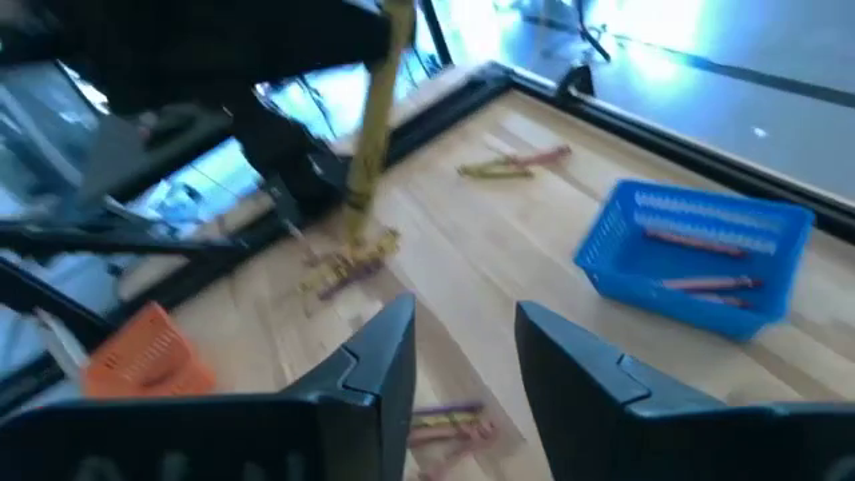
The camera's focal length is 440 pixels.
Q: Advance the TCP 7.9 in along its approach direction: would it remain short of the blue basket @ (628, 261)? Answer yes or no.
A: yes
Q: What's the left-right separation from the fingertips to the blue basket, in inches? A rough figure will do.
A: 7 in to the right
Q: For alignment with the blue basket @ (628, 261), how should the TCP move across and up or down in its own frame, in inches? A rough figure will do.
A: 7 in to the right, then 4 in down
